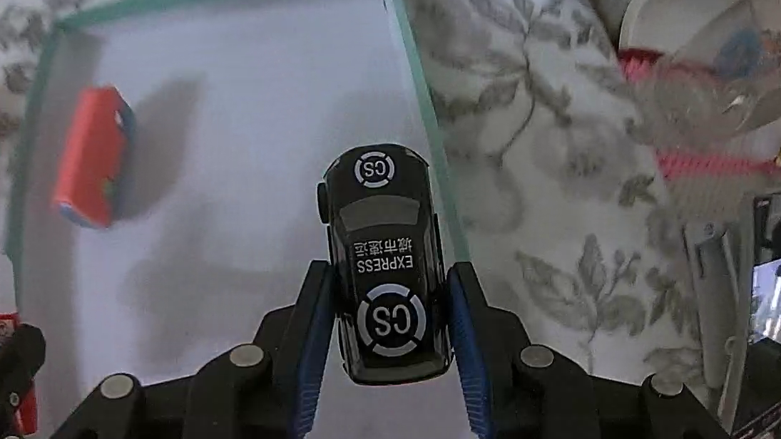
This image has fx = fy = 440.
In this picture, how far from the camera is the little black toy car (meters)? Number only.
0.11

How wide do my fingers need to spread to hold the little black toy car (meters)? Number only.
0.03

